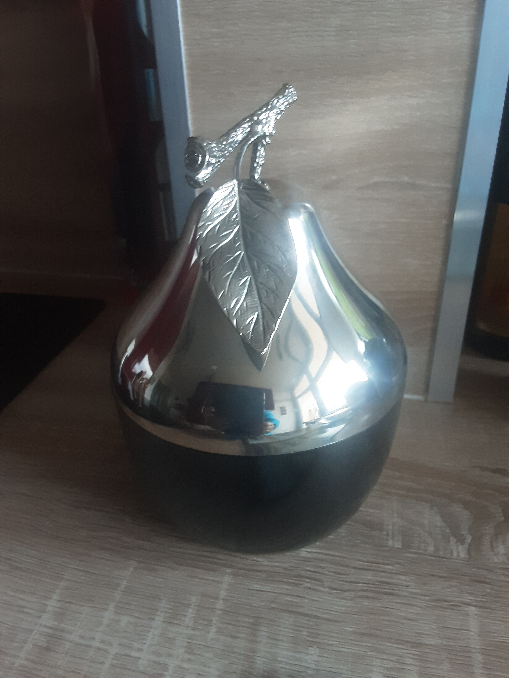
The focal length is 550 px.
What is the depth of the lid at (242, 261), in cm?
26.2
